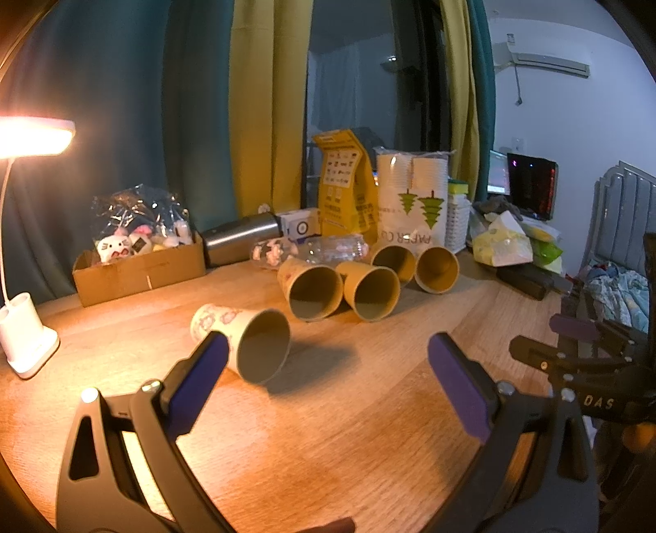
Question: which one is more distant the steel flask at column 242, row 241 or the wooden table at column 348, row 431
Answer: The steel flask is more distant.

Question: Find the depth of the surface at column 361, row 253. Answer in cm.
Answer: It's roughly 42.8 centimeters from the lens.

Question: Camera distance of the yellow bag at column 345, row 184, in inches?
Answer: Close to 20.0 inches.

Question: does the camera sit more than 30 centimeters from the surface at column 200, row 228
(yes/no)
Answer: Yes.

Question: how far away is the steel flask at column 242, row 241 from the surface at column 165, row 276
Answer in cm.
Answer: Roughly 16.6 centimeters.

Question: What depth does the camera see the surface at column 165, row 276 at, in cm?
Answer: About 37.7 centimeters from the camera.

